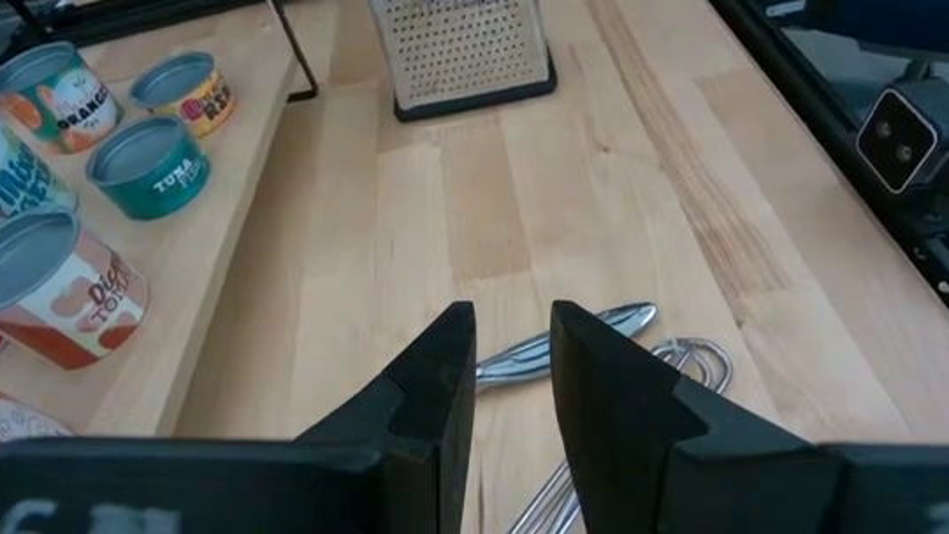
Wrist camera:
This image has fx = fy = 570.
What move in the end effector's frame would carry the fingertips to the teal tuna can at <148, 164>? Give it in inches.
left: 7.9, then down: 1.1, then forward: 9.6

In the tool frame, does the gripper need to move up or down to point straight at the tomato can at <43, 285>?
down

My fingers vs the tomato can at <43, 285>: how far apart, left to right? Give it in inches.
left: 7.8

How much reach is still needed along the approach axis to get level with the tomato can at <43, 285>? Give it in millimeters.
132

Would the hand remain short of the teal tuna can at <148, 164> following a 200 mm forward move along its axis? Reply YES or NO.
YES

